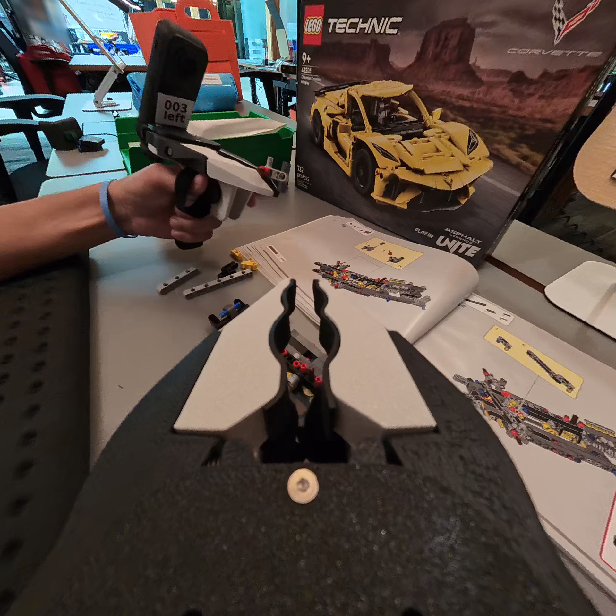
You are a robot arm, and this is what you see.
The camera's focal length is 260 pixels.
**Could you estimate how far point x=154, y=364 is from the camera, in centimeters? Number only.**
24.3

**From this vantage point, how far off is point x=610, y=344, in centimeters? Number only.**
28.1

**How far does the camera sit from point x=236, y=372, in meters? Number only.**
0.079

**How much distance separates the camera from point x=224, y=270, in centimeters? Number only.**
33.5

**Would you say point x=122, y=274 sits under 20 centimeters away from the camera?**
No

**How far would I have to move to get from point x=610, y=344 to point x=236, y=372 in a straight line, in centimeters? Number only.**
40.5

